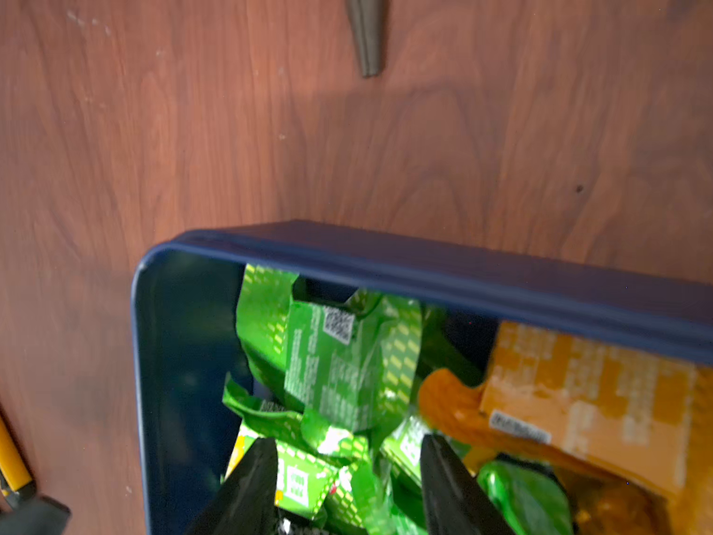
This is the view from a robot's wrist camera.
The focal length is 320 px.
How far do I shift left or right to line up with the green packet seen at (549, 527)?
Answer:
1.7 inches right or so.
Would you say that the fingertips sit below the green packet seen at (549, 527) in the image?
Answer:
No.
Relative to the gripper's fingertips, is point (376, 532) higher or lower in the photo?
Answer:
Point (376, 532) is lower in the photo.
